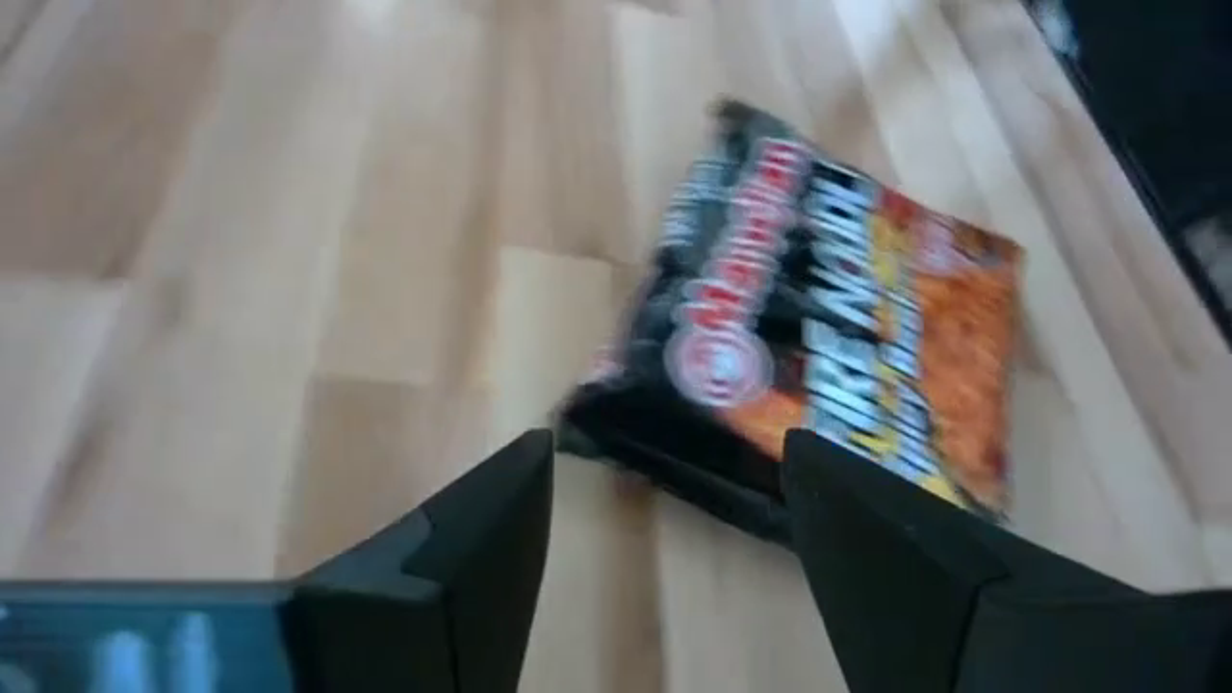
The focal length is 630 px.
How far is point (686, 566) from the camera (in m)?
0.160
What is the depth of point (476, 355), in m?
0.169
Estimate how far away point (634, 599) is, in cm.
15.2
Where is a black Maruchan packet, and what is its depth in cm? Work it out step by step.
Location: (822, 316)
Edges: (649, 272), (1002, 452)
Apparent size = sqrt((1002 - 649)^2 + (452 - 272)^2) = 396 px
Physical size: about 11.0 cm
Depth = focal length * physical size / apparent size = 630 * 11.0 / 396 = 17.5 cm
